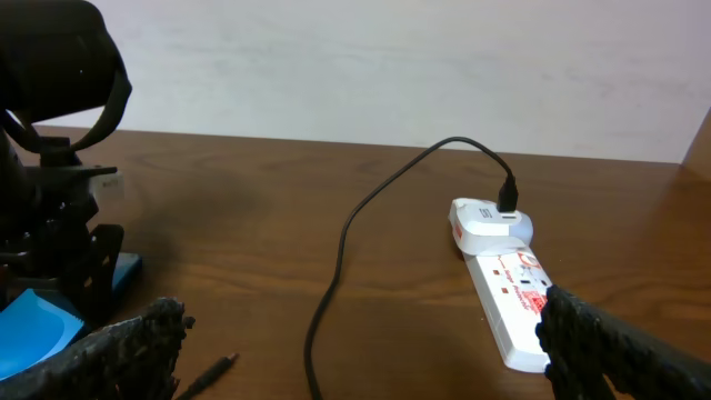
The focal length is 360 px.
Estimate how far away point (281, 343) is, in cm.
27.2
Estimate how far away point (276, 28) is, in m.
0.53
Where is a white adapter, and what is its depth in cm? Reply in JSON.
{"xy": [492, 233], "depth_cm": 34.0}
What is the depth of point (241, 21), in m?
0.53
